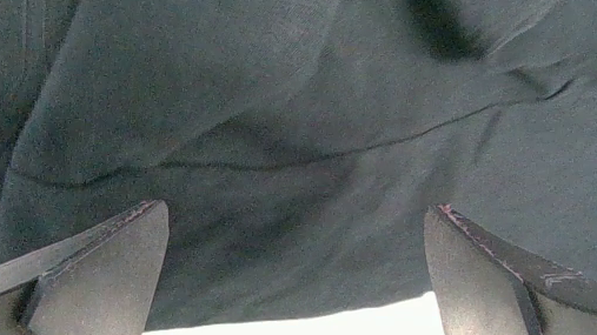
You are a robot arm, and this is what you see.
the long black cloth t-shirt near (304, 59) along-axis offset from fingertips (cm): 5.8
